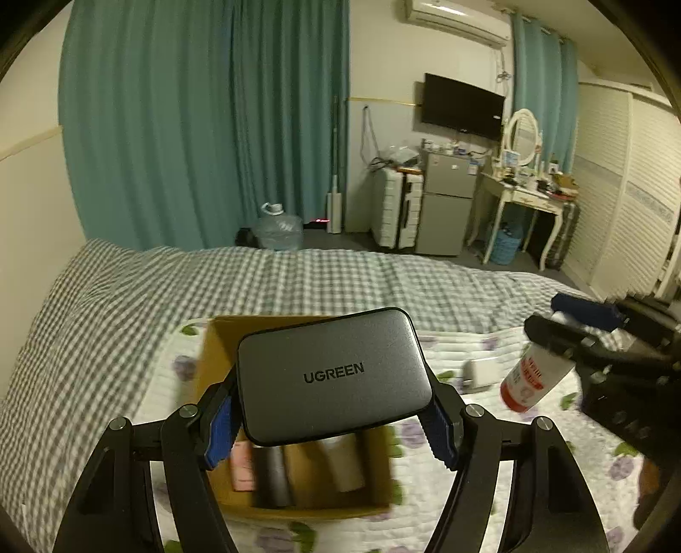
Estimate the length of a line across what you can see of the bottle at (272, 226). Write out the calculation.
Actual size ≈ 29.5 cm
Endpoints: (255, 226), (301, 226)
Size in pixels = 301 - 255 = 46 px
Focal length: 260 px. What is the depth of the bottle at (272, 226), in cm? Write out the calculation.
Distance = focal length · actual size / size in pixels = 260 · 29.5 / 46 = 166.7 cm
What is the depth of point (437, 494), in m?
0.229
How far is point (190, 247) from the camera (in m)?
1.343
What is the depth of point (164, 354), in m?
0.336
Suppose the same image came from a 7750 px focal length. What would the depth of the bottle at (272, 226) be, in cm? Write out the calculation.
Distance = focal length · actual size / size in pixels = 7750 · 29.5 / 46 = 4970.1 cm
